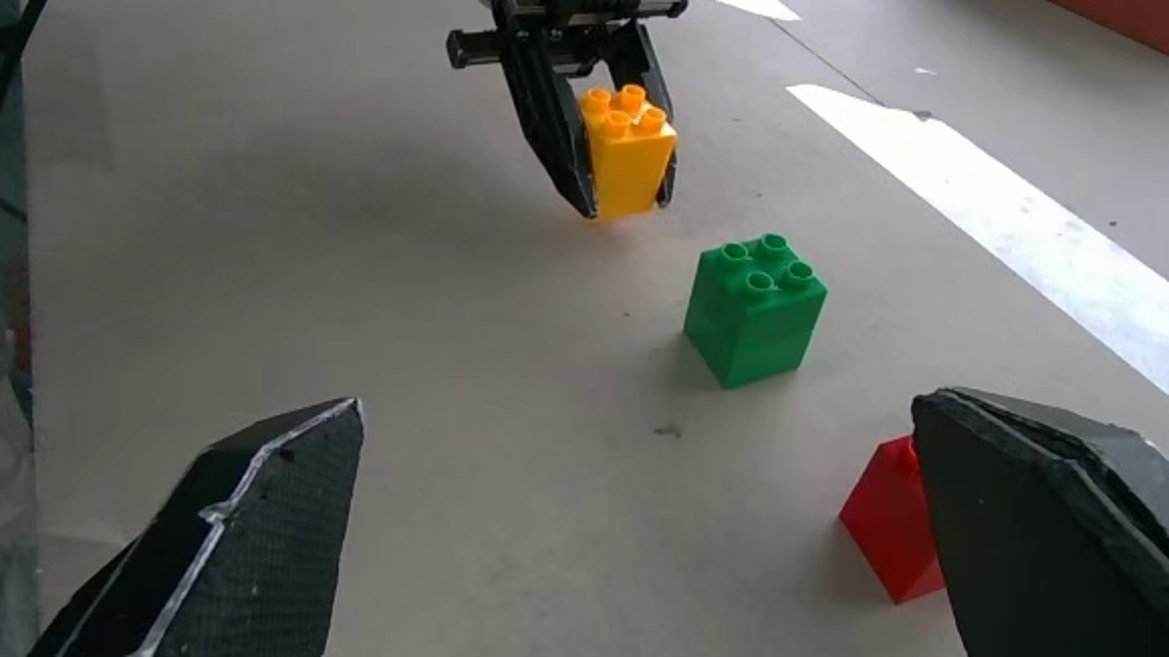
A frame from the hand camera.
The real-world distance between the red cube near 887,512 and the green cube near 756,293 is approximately 72 millimeters.
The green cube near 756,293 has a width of 48 millimeters.
